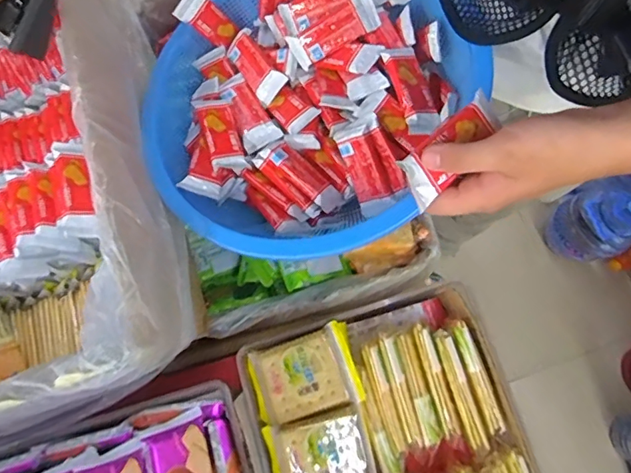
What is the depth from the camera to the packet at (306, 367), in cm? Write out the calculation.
Edge pixels: (253, 390), (353, 360)
Real span across the view ~ 10.4 cm
Span in the image = sqrt((353 - 253)**2 + (390 - 360)**2) = 104 px
Focal length ~ 500 px
Distance from the camera = focal length * real span / span in the image = 500 * 10.4 / 104 = 50.0 cm
